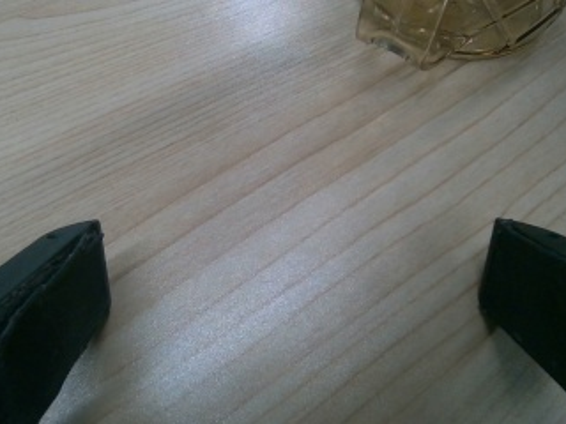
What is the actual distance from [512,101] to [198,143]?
0.11m

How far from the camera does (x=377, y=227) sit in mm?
112

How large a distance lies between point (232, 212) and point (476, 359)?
0.07 meters

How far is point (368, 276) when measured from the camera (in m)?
0.10

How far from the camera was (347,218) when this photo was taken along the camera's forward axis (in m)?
0.11

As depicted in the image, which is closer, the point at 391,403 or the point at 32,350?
the point at 32,350

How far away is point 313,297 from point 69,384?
0.06 meters

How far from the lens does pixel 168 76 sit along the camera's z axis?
5.14 inches

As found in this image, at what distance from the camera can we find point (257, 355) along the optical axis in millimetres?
94

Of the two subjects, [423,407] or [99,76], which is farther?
[99,76]

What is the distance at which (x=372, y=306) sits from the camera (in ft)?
0.33

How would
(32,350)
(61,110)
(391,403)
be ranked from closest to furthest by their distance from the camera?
(32,350) → (391,403) → (61,110)

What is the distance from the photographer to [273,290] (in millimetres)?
102

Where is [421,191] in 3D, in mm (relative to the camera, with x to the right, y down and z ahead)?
(41, -6, 118)

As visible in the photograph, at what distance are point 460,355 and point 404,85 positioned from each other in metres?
0.09

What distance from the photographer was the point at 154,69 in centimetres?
13.1

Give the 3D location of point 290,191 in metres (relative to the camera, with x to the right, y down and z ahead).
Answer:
(0.002, -0.006, 0.115)
